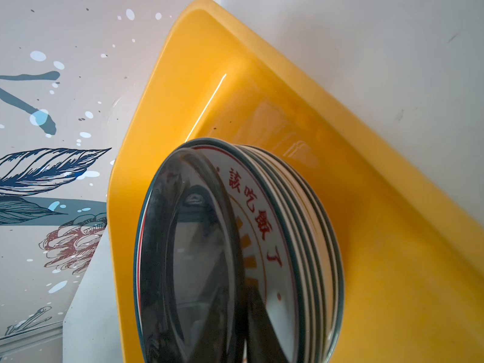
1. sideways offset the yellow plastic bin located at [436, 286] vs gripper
Right by 102 millimetres.
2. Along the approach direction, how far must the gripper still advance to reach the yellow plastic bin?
6 millimetres.
